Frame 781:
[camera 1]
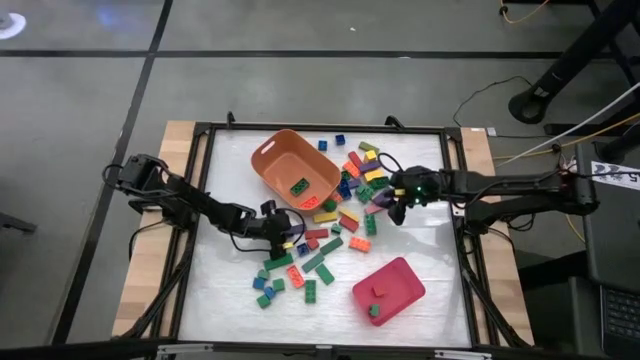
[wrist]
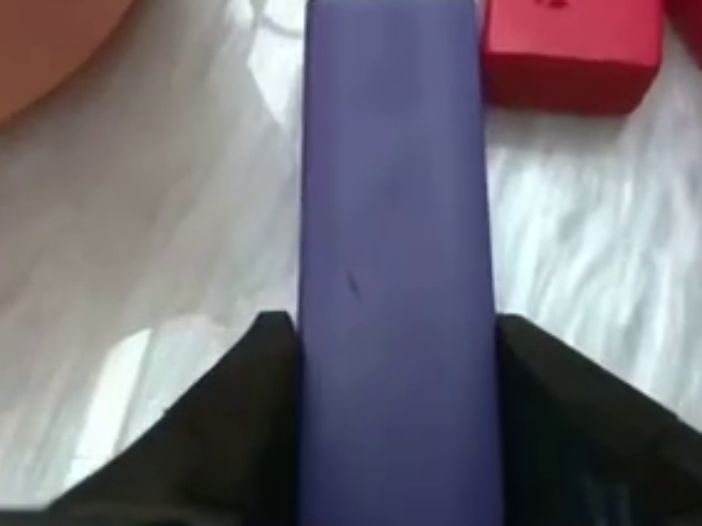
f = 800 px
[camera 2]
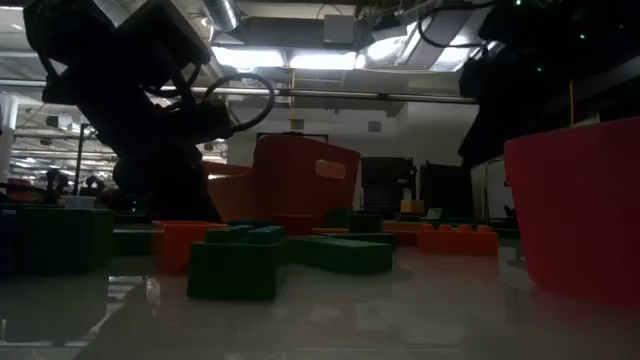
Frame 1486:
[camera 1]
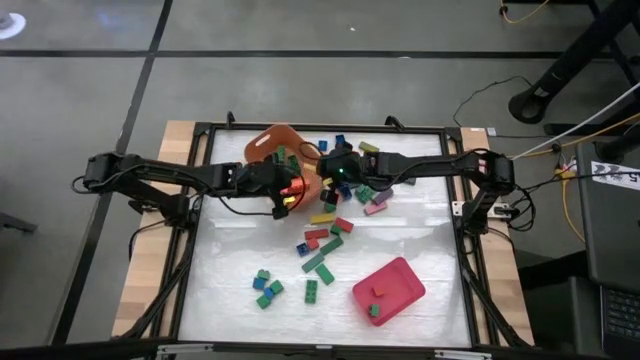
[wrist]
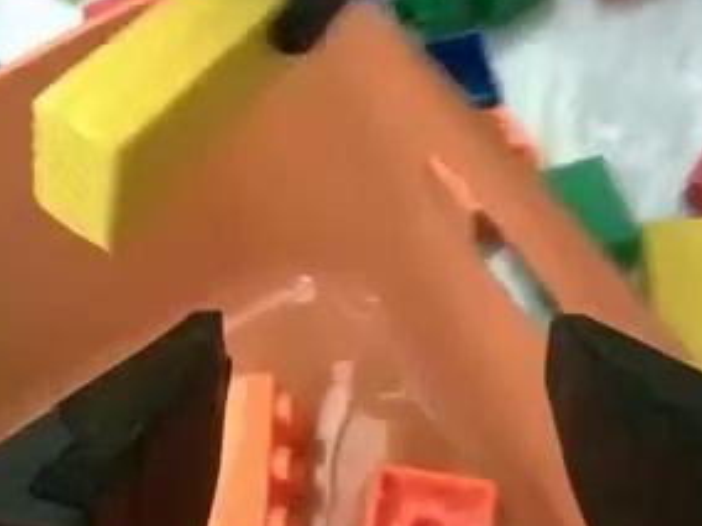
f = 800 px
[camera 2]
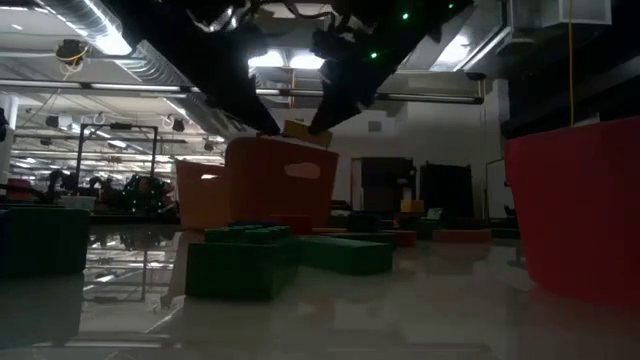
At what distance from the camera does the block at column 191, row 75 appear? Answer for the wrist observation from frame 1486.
approx. 4.2 in
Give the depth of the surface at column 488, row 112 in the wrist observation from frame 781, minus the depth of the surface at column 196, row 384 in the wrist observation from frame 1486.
1.2 in
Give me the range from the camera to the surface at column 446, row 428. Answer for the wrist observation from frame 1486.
approx. 9.6 in
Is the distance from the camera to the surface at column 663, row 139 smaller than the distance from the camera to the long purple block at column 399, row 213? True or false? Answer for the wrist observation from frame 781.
false
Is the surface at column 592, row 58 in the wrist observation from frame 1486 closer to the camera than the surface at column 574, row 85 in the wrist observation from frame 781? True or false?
false
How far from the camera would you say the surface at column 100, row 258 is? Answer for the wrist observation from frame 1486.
approx. 9.7 in
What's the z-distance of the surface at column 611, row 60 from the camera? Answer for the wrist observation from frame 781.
approx. 4.2 in
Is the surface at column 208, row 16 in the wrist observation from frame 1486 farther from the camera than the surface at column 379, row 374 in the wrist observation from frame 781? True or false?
true
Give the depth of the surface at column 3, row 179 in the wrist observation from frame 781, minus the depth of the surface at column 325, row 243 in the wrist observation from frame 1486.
-5.7 in
